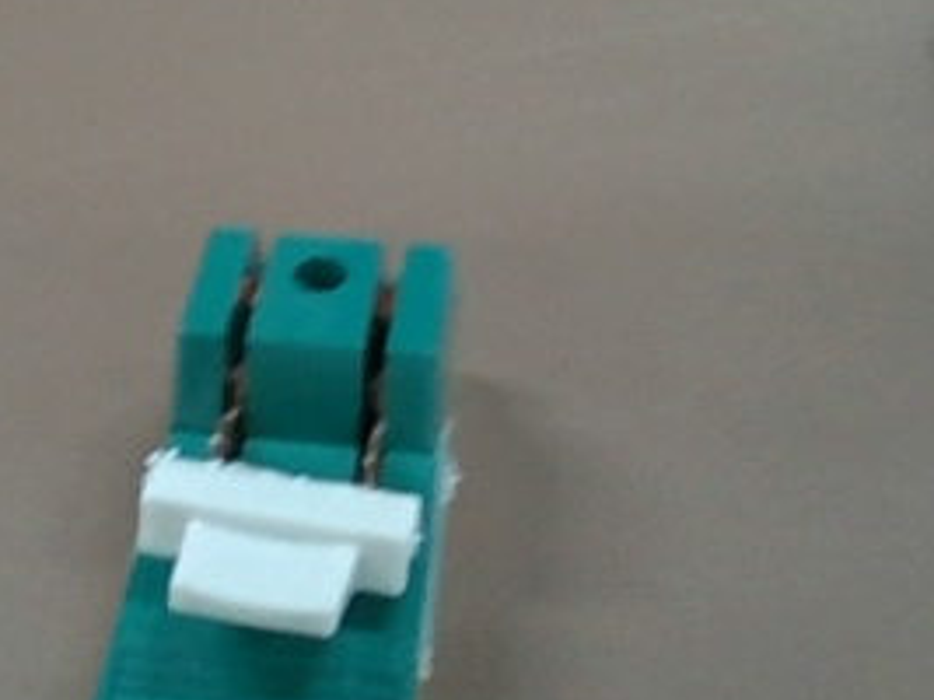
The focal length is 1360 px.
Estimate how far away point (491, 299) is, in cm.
28.6
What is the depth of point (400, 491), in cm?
20.7
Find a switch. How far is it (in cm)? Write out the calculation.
Pixel: (264, 656)
Edges: (132, 571), (435, 607)
Apparent span = sqrt((435 - 132)**2 + (607 - 571)**2) = 305 px
Real span ~ 4.4 cm
Depth = focal length * real span / apparent span = 1360 * 4.4 / 305 = 19.6 cm
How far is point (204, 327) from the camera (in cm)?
20.9
